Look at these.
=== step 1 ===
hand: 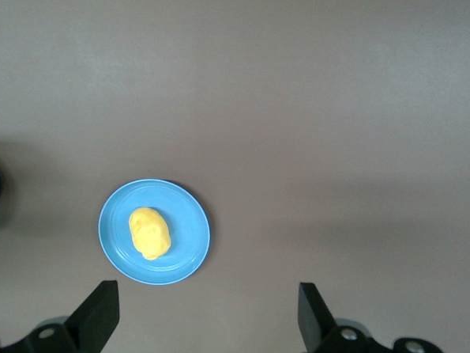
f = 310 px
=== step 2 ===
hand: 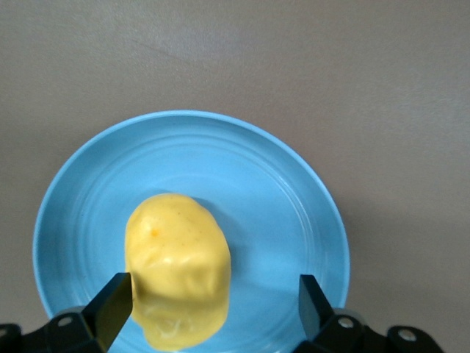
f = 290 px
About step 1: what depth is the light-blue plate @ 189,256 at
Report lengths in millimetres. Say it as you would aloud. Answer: five hundred fifty-six millimetres
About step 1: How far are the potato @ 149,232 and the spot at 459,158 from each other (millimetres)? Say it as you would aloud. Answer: five hundred thirty-five millimetres
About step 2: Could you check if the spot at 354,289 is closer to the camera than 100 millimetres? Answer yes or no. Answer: no
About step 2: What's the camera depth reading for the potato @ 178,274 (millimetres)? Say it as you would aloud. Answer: one hundred fifty millimetres
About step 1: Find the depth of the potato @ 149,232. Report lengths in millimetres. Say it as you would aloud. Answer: five hundred four millimetres
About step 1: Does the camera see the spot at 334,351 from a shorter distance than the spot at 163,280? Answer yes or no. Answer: yes
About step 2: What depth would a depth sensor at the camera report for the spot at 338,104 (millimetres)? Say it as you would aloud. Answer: one hundred eighty-two millimetres
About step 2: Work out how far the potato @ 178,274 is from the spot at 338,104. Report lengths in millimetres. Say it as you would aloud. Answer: one hundred forty-one millimetres
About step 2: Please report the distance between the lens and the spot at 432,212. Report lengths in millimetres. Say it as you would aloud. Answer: one hundred ninety-one millimetres
